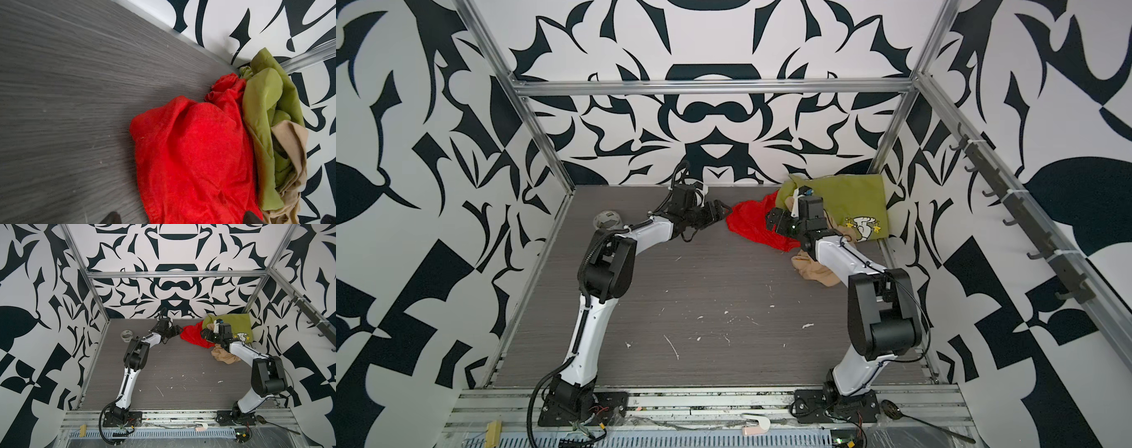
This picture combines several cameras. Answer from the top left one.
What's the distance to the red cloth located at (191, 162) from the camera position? 0.166 meters
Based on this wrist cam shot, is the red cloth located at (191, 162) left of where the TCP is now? no
